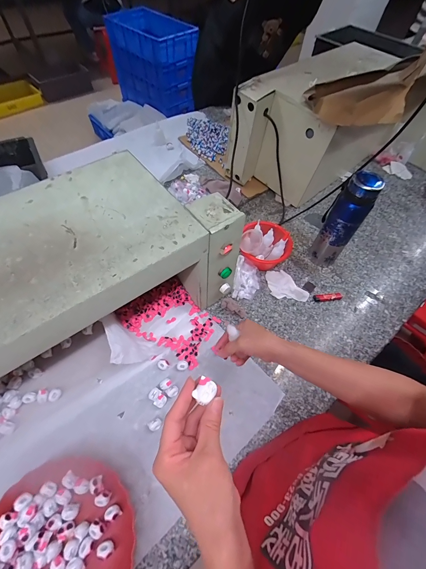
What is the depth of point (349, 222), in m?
0.65
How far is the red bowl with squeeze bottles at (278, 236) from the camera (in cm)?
74.2
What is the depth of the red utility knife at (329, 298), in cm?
71.6
